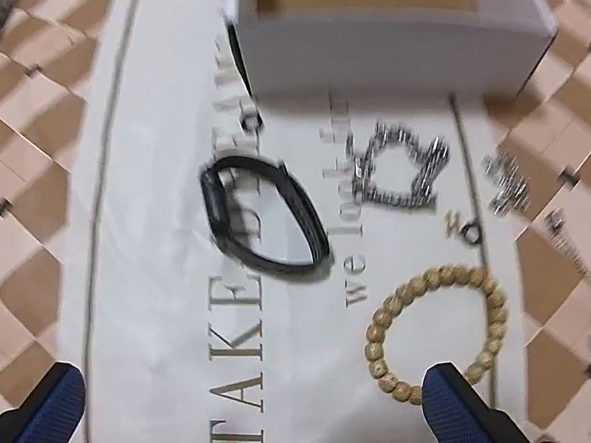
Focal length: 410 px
Input: When grasped by the same hand, would the black wristband at (215, 203) stick out further from the fingers than the box at (335, 0)? Format: JSON
Output: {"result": "no"}
Input: Claim one says the box at (335, 0) is the smaller object; claim two says the black wristband at (215, 203) is the smaller object. Which is right, claim one or claim two? Format: JSON
Output: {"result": "claim two"}
